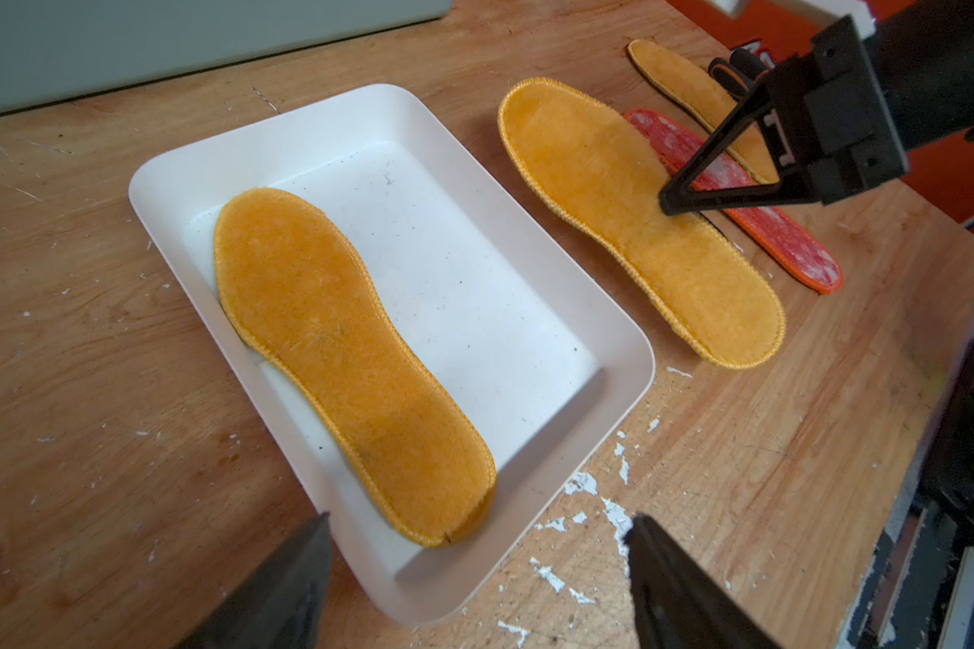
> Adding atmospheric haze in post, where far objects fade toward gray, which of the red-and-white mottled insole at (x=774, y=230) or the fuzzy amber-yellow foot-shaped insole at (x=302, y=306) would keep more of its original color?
The fuzzy amber-yellow foot-shaped insole
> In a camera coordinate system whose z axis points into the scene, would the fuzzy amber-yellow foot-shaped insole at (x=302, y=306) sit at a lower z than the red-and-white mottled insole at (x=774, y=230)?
Yes
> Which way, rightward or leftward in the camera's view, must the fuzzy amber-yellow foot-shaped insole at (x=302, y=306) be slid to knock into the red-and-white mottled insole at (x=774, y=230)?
Rightward
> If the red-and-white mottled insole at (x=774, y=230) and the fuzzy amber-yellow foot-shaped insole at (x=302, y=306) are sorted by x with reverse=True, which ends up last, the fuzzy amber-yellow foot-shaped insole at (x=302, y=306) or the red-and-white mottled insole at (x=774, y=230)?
The fuzzy amber-yellow foot-shaped insole
